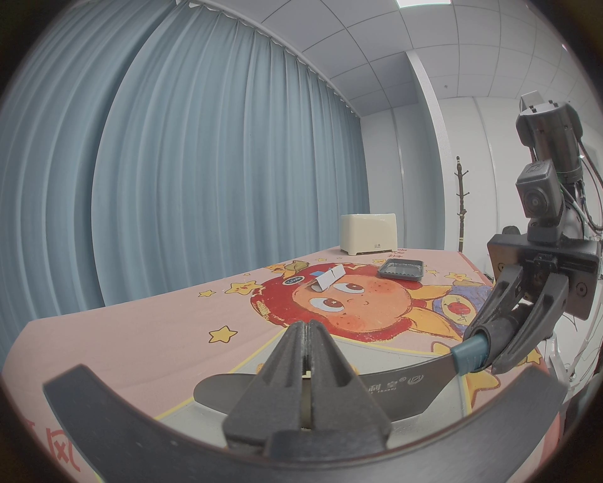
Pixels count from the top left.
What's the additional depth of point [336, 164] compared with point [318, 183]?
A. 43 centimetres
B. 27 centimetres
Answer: B
